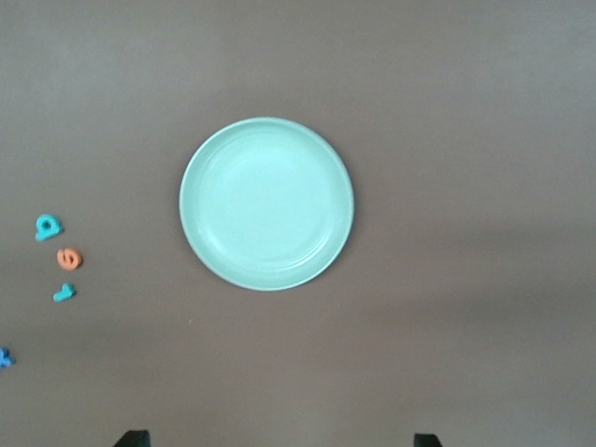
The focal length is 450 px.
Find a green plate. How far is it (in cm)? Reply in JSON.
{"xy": [264, 194], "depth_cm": 53.0}
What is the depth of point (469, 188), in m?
0.534
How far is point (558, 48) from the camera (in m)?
0.487
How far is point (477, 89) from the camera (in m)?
0.500
